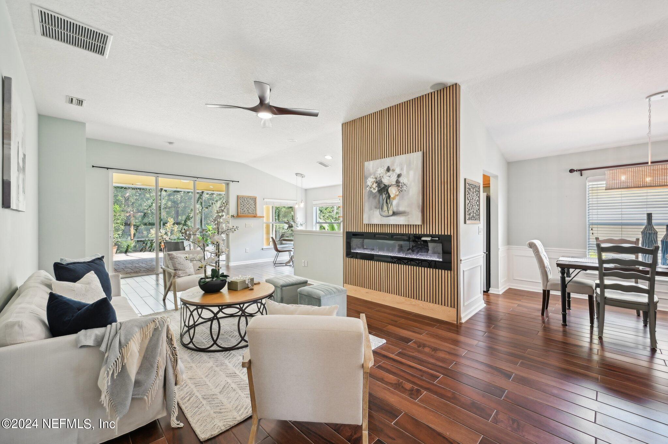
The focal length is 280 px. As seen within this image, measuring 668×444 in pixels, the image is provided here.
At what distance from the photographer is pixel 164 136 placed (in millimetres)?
5547

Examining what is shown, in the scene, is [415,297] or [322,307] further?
[415,297]

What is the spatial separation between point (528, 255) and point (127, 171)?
836cm

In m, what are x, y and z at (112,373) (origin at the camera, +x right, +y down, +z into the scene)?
(-1.17, 0.80, 1.48)

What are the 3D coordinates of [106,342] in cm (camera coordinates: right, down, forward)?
(-121, 64, 149)

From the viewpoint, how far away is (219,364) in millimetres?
2418

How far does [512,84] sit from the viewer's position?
3.17 meters

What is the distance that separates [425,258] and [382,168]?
1420mm

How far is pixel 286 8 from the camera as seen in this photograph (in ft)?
7.26

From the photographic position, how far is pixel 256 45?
271cm

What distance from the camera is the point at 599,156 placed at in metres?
4.52

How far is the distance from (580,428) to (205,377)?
256 centimetres

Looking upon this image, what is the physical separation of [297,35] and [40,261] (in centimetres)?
486

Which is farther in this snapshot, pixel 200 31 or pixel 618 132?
pixel 618 132

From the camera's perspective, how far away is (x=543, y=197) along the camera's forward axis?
500cm

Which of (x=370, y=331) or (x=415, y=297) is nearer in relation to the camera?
(x=370, y=331)

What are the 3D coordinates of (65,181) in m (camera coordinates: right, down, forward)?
(-4.15, -0.63, 4.34)

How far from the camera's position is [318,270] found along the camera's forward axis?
210 inches

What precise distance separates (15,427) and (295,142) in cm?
552

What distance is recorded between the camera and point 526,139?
4.47m

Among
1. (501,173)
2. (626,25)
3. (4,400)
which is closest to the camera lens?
(4,400)

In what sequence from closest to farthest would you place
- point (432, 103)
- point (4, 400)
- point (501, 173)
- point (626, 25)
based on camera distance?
point (4, 400) → point (626, 25) → point (432, 103) → point (501, 173)

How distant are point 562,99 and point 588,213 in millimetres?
2361
